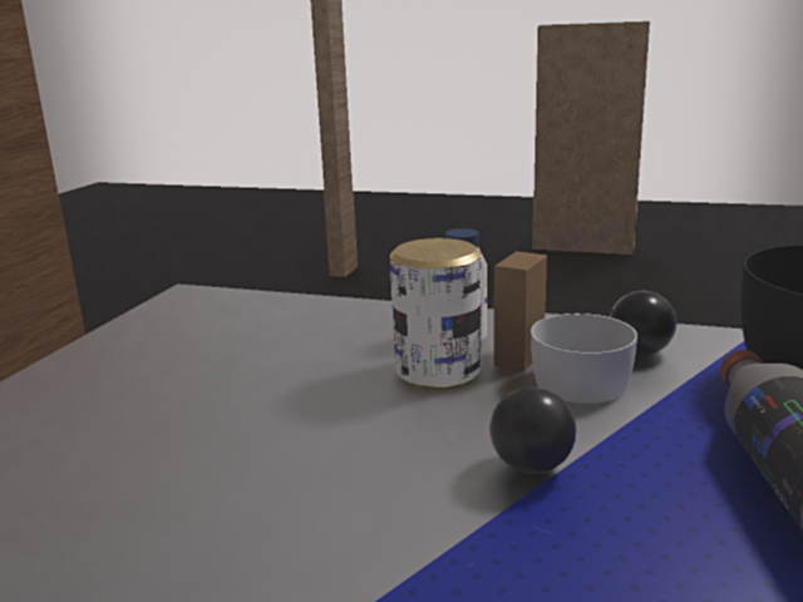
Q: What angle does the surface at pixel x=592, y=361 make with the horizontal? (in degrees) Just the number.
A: 88
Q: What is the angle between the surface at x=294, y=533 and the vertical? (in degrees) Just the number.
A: 90
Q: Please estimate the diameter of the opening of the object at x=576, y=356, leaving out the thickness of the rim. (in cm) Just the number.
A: 8
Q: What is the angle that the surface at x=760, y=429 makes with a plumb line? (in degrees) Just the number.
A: 22
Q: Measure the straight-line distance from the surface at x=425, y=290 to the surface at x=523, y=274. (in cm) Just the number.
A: 9
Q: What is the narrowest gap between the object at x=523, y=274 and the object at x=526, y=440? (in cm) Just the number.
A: 12
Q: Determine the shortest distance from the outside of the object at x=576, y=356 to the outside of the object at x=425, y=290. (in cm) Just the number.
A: 4
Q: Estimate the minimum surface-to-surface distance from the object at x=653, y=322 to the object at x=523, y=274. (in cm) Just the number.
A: 6
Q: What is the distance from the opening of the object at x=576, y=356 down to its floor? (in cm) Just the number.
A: 4
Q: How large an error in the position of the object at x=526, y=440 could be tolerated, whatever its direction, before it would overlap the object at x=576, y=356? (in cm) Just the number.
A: 7
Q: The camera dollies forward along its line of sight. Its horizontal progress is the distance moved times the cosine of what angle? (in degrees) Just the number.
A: 20
